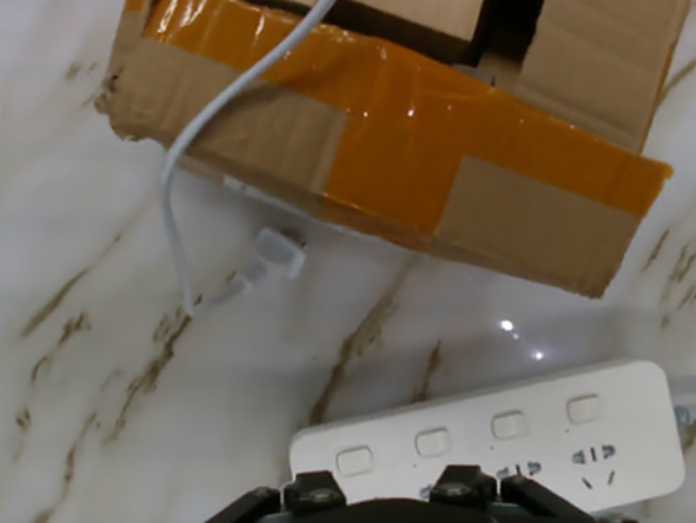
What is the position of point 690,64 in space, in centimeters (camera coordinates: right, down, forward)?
(20.4, -11.7, 44.3)

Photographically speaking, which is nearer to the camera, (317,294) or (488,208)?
(488,208)

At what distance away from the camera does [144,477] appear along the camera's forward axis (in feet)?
1.346

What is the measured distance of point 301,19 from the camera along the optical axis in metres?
0.288

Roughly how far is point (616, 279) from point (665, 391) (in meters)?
0.070

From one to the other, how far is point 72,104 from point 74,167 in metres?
0.034

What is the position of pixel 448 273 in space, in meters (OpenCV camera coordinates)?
(0.057, 0.007, 0.427)

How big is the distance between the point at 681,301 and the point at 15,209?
37.6cm

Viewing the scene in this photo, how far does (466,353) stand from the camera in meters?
0.425

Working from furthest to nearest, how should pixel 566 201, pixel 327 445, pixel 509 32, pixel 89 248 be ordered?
pixel 89 248
pixel 327 445
pixel 509 32
pixel 566 201

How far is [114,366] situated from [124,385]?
0.037 feet

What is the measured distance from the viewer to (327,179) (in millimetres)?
286

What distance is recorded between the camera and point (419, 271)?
426mm

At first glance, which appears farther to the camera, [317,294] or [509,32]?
[317,294]

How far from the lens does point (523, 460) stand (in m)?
0.394

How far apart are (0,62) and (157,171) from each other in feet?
0.323

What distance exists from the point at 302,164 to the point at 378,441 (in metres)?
0.169

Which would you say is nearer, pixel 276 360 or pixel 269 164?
pixel 269 164

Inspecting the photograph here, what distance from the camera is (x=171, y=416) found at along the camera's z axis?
413mm

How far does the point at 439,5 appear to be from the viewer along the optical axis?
0.310 m

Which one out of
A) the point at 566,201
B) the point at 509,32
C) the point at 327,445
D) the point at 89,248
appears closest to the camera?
the point at 566,201

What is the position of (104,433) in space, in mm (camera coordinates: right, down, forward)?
(-130, 92, 410)

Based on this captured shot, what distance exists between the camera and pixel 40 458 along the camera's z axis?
1.337ft
